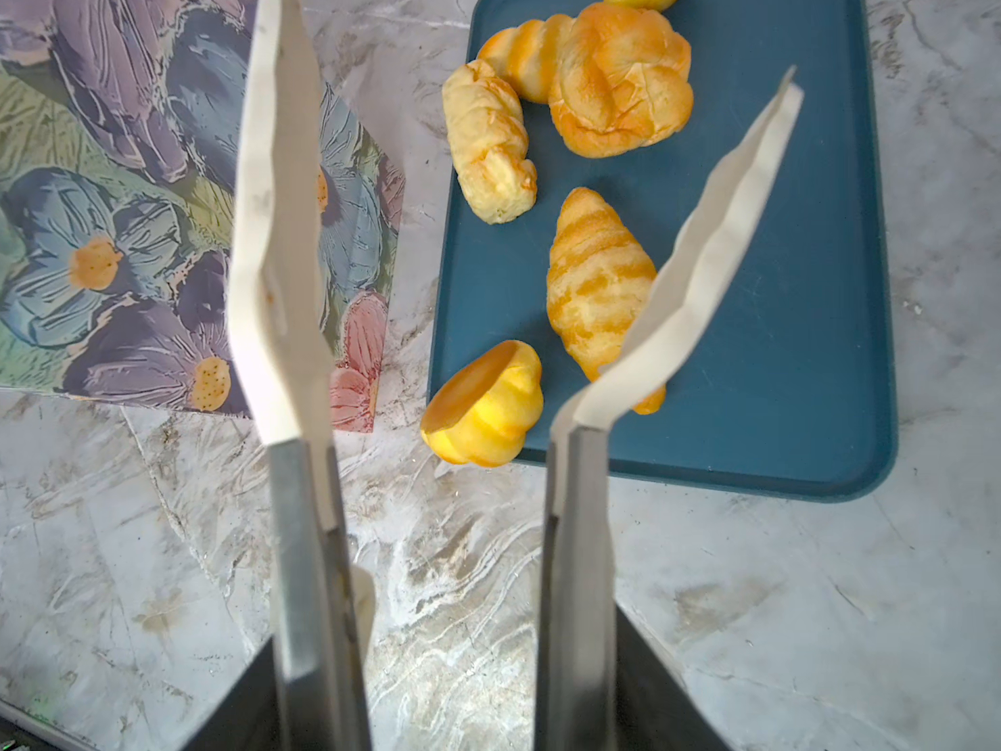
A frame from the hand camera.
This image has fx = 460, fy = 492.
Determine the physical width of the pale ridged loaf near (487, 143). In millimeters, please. Around 53 mm across.
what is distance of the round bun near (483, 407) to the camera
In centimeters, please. The depth is 25.8 cm.
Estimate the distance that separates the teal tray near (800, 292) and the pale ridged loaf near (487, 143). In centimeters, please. About 21.1 cm.
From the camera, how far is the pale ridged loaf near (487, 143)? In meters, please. 0.307 m from the camera.
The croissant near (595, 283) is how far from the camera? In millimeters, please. Roughly 266 mm from the viewpoint.
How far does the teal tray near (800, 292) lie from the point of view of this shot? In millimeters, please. Its depth is about 271 mm.
